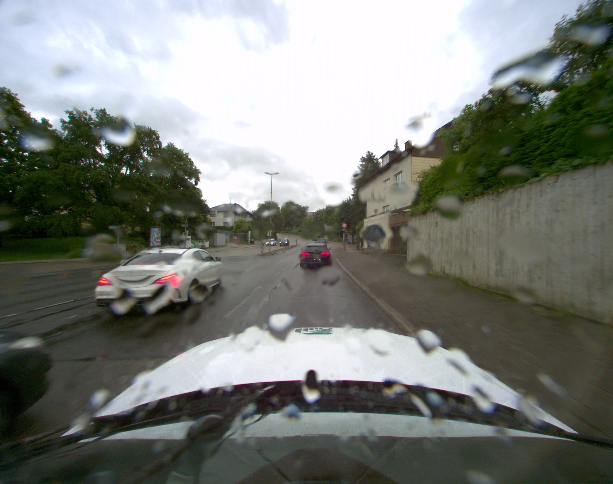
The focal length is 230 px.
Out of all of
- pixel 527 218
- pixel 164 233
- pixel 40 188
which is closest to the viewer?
pixel 527 218

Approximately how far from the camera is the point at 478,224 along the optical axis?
22.1 ft

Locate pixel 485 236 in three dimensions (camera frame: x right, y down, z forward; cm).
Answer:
(493, -10, 649)

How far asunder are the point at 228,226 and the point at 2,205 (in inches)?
1613

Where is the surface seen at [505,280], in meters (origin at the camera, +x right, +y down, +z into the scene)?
(4.89, 0.98, 5.77)

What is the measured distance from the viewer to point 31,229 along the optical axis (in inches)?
1174

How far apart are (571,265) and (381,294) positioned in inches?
142

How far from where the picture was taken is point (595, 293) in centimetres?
390

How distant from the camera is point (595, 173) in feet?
12.8

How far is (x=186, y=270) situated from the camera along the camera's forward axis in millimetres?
5285

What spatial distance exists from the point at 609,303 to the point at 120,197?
35.5 metres

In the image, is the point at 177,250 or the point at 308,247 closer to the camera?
the point at 177,250

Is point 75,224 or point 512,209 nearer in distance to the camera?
point 512,209

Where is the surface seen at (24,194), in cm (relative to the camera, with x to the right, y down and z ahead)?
(-2833, -453, 2266)

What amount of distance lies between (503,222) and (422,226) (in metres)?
4.57

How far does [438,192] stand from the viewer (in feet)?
28.9

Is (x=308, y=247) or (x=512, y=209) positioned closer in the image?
(x=512, y=209)

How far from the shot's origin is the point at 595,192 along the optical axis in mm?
3921

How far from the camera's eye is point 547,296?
15.4ft

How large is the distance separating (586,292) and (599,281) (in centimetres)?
29

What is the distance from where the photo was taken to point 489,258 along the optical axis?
6.31m

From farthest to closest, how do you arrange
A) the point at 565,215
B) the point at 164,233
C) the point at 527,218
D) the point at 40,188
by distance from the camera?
1. the point at 164,233
2. the point at 40,188
3. the point at 527,218
4. the point at 565,215

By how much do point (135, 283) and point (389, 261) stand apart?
13.5 m
